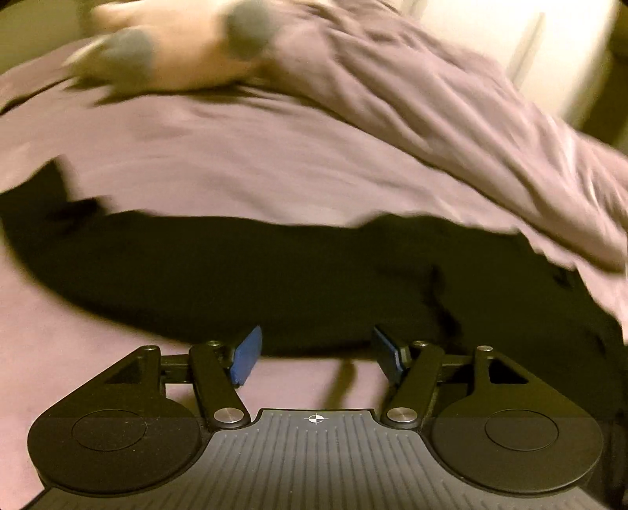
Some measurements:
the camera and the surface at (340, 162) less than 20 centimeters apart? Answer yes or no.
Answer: no
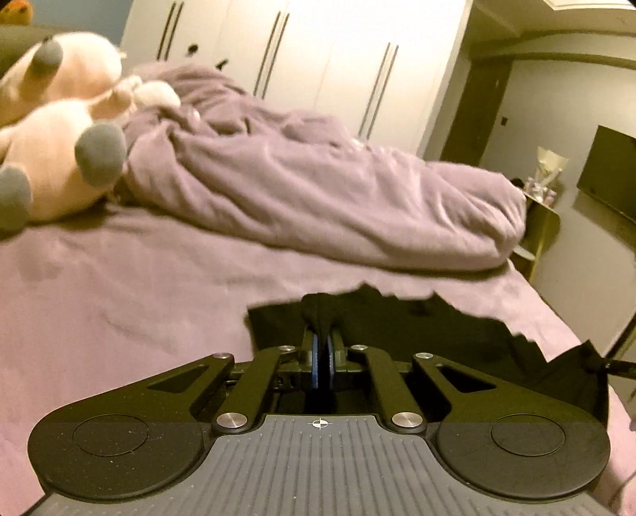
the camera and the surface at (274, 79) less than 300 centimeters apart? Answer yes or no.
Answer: yes
